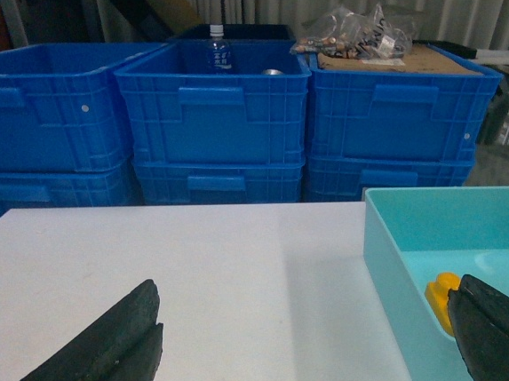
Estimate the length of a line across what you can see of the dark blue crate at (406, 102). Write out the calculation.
True size ≈ 30.5 cm
Endpoints: (310, 100), (487, 105)
Size in pixels = sqrt((487 - 310)^2 + (105 - 100)^2) = 177 px
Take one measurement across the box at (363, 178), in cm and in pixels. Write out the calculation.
True size ≈ 30.0 cm
Endpoints: (306, 178), (465, 178)
Size in pixels = 465 - 306 = 159 px
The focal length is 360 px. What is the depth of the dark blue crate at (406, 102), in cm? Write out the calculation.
Distance from the camera = focal length * true size / size in pixels = 360 * 30.5 / 177 = 62.0 cm
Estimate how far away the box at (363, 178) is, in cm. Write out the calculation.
Distance from the camera = focal length * true size / size in pixels = 360 * 30.0 / 159 = 67.9 cm
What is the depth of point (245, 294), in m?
0.44
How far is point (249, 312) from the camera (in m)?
0.41
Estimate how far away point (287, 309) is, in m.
0.41
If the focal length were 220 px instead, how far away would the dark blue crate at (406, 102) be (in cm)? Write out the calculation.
Distance from the camera = focal length * true size / size in pixels = 220 * 30.5 / 177 = 37.9 cm
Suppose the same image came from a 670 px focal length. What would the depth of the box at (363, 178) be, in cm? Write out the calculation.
Distance from the camera = focal length * true size / size in pixels = 670 * 30.0 / 159 = 126.4 cm
